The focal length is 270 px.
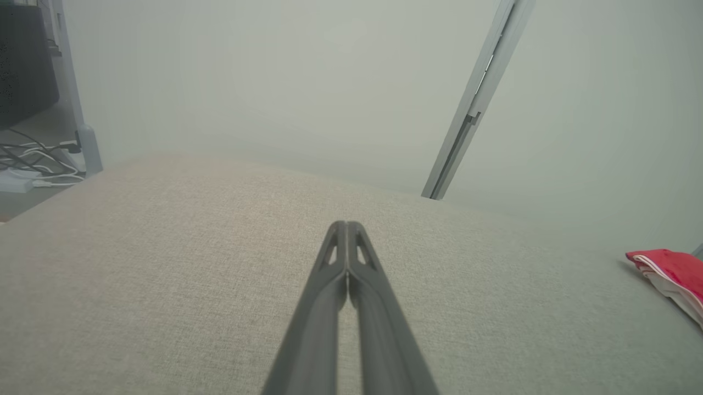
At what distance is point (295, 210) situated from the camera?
1.073 ft

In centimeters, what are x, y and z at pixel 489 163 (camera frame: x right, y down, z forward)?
(37.2, -12.9, 73.5)

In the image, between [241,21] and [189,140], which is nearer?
[241,21]

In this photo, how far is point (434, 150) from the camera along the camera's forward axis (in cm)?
71.3

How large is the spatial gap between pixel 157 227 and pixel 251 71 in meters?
0.49

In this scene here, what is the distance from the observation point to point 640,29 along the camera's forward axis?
22.34 inches

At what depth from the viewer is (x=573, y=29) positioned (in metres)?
0.57

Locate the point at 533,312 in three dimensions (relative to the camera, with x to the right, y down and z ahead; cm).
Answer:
(18.2, 10.3, 26.8)

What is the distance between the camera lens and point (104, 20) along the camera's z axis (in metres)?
0.55

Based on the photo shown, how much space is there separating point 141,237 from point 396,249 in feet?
0.82

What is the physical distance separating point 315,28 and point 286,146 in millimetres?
278

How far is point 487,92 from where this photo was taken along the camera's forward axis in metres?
0.65

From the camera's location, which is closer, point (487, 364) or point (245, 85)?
point (487, 364)

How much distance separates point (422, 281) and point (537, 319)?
0.392 feet

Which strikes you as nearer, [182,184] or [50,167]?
[182,184]

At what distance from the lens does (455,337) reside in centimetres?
22.2

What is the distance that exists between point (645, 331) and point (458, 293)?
0.791 feet

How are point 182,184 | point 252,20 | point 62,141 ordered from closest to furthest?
point 182,184 < point 252,20 < point 62,141

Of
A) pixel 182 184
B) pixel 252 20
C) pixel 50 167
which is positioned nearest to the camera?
pixel 182 184

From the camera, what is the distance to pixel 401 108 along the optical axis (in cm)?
65.9

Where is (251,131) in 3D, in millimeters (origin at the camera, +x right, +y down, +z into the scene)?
(-258, -200, 685)

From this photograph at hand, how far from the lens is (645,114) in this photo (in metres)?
0.66

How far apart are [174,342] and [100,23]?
2.527 ft
